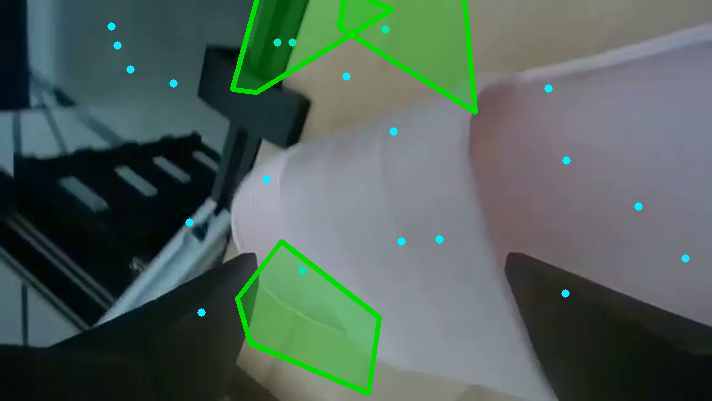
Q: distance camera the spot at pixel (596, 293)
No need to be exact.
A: 8 cm
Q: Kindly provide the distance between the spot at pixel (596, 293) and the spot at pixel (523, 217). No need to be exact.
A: 6 cm
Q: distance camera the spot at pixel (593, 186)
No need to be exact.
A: 12 cm
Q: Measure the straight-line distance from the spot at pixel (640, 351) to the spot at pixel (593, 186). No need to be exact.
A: 7 cm
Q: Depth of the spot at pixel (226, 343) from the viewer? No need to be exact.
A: 9 cm
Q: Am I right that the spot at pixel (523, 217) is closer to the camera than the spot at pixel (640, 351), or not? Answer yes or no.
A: no
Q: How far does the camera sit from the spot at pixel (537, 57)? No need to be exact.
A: 12 cm
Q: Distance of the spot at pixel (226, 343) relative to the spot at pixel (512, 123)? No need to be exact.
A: 11 cm
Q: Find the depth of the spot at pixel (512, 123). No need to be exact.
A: 12 cm
